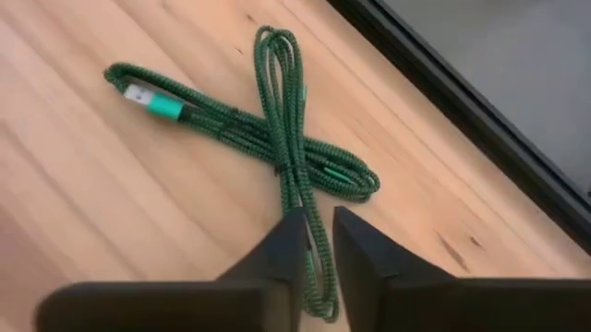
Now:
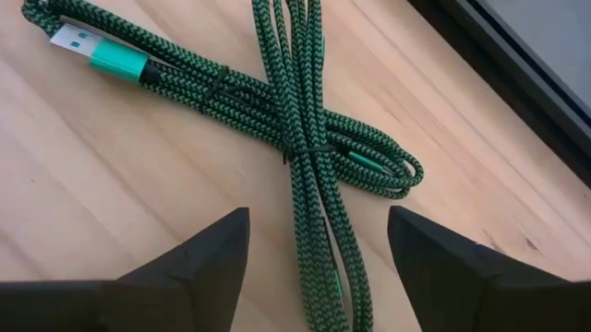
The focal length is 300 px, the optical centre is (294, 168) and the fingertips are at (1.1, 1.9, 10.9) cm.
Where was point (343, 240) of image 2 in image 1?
[314, 230]
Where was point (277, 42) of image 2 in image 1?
[271, 92]
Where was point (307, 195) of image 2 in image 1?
[290, 197]
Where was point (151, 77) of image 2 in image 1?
[186, 117]
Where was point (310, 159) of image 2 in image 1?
[293, 172]
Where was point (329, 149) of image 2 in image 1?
[308, 166]
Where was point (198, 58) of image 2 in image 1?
[217, 103]
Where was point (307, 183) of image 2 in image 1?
[290, 189]
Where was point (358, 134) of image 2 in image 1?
[331, 154]
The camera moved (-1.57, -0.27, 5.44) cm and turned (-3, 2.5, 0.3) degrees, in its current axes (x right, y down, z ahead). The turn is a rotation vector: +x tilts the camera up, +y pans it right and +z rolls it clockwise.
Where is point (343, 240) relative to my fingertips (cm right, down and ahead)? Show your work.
Match in image 1: (314, 230)
Lens distortion: small
Without the rotation = (314, 230) rotated by (3, -2.5, -0.3) degrees = (301, 214)
Shift in x = 301 − 343 = -42 px
Pixels from centre = 301 − 294 = 7 px
Depth = (focal length × move right − pixels from centre × move ahead) / shift = (300 × (-1.57) − 7 × 5.44) / (-42) = (-471 − 38.08) / (-42) = -509.08 / (-42) = 12.1 cm
Right of the camera = (x − centre x) × depth / focal length = (343 − 294) × 12.1 / 300 = 2.0 cm
Down from the camera = (y − centre y) × depth / focal length = (240 − 168) × 12.1 / 300 = 2.9 cm
From the fingertips = (right, down, depth) − fingertips = (2.0, 2.9, 12.1) − (1.1, 1.9, 10.9) = (0.9, 1.0, 1.2) cm
Between the fingers? maybe
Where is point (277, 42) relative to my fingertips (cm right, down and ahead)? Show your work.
Match in image 1: (271, 92)
Lens distortion: small
Without the rotation = (271, 92) rotated by (3, -2.5, -0.3) degrees = (257, 75)
Shift in y = 75 − 42 = 33 px
Pixels from centre = 75 − 168 = -93 px
Depth = (focal length × move down − pixels from centre × move ahead) / shift = (300 × (-0.27) − (-93) × 5.44) / 33 = (-81 − (-505.92)) / 33 = 424.92 / 33 = 12.9 cm
Right of the camera = (x − centre x) × depth / focal length = (277 − 294) × 12.9 / 300 = -0.7 cm
Down from the camera = (y − centre y) × depth / focal length = (42 − 168) × 12.9 / 300 = -5.4 cm
From the fingertips = (right, down, depth) − fingertips = (-0.7, -5.4, 12.9) − (1.1, 1.9, 10.9) = (-1.8, -7.3, 2.0) cm
Between the fingers? no
